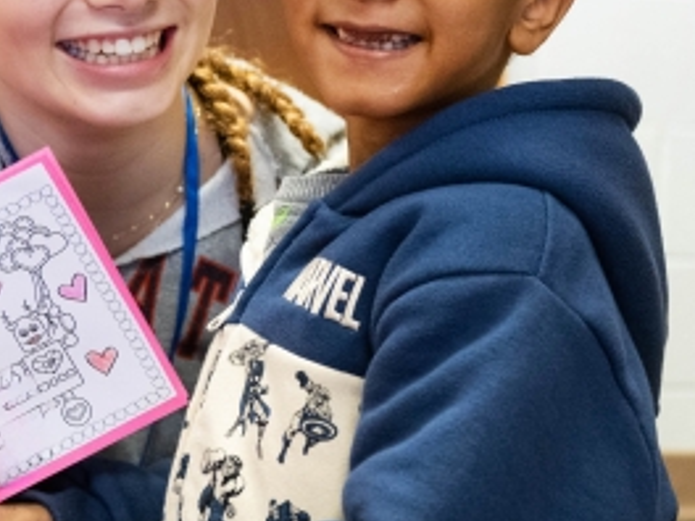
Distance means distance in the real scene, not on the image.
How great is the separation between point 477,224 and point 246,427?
19cm

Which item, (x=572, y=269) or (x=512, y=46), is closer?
(x=572, y=269)

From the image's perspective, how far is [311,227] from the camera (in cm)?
97

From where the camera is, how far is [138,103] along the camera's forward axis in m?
1.18

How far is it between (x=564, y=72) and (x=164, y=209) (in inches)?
71.2

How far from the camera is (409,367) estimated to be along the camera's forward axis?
0.82m

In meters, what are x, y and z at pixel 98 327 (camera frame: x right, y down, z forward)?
(-0.15, 0.04, 0.99)

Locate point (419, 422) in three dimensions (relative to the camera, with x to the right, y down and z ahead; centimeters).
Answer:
(3, 8, 81)

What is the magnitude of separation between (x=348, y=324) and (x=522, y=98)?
159mm

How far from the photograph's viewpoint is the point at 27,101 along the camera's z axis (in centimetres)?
123

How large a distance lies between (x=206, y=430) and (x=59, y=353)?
100 mm

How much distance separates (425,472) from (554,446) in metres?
0.07

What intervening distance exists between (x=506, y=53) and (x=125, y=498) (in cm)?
38

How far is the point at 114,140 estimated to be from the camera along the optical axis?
4.18 feet

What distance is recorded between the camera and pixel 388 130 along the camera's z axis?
1059 millimetres

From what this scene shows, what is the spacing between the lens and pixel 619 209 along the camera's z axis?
88 centimetres

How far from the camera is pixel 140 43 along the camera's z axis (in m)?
1.18

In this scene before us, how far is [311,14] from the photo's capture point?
3.27 ft

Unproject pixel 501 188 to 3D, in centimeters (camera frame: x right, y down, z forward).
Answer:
(8, -4, 87)
